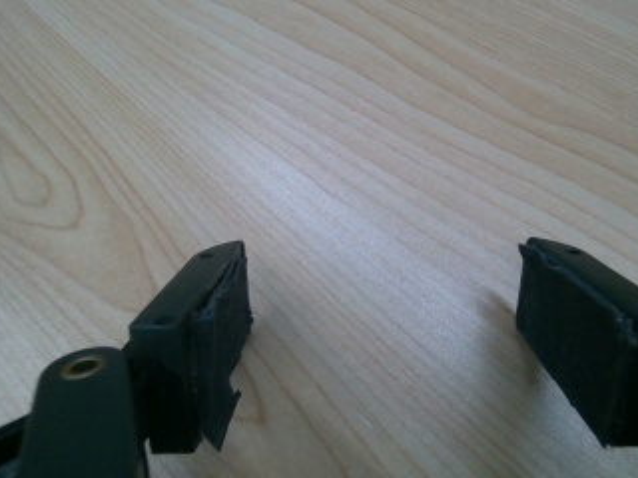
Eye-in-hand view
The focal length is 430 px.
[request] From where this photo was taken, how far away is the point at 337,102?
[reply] 145 millimetres
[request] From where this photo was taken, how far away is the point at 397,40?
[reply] 160 millimetres
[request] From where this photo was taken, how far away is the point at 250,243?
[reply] 119 millimetres
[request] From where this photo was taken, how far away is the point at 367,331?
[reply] 105 millimetres
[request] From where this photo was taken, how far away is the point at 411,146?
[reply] 134 millimetres
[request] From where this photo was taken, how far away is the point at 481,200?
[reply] 123 millimetres
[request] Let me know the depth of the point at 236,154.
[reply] 136 millimetres
